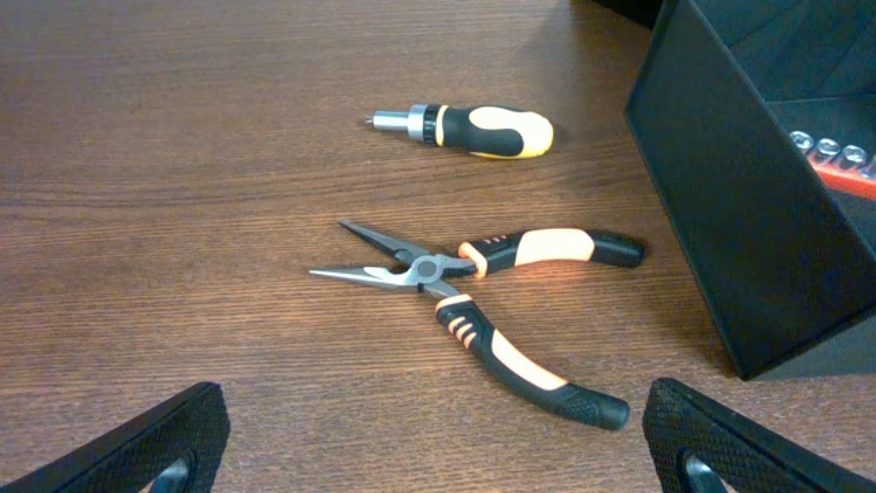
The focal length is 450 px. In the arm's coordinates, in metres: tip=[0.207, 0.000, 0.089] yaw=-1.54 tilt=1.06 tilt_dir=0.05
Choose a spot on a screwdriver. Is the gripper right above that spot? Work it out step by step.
Screwdriver: pixel (500, 132)
Going straight down, the gripper lands at: (445, 473)
Offset right in the picture ≈ 0.031 m
Offset up in the picture ≈ 0.169 m
Picture right, in the arm's axes = (cos(yaw), sin(yaw)) = (cos(-1.54), sin(-1.54)) = (0.031, -1.000)
Picture up, in the arm's axes = (-sin(yaw), cos(yaw)) = (1.000, 0.031)
Move = offset right × picture right + offset up × picture up = 0.031 × (0.031, -1.000) + 0.169 × (1.000, 0.031) = (0.170, -0.026) m
New position = tip + move = (0.207, 0.000) + (0.170, -0.026) = (0.377, -0.026) m
Length of the move = √(0.170² + (-0.026)²) = 0.172 m
Lined up (within 0.02 m)? 0.172 ≥ 0.02, so no
